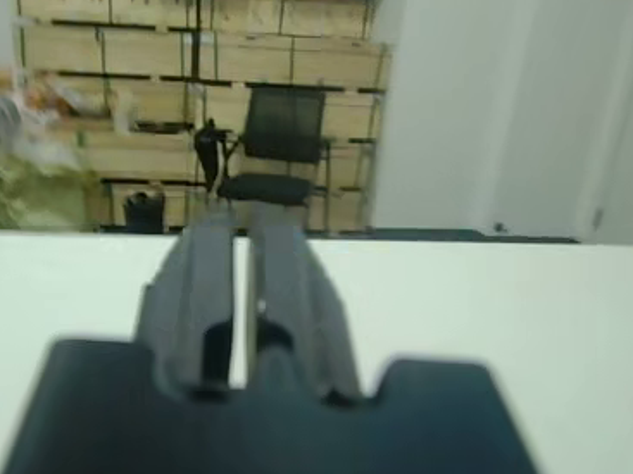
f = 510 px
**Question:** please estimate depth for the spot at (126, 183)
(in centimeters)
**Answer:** 262.9 cm

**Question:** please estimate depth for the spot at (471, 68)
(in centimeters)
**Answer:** 285.0 cm

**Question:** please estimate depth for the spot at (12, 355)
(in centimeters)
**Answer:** 35.5 cm

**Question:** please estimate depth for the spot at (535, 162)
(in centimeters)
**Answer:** 309.2 cm

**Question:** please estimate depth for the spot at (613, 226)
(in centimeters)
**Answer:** 299.3 cm

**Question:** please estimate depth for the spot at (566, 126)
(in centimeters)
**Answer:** 305.4 cm

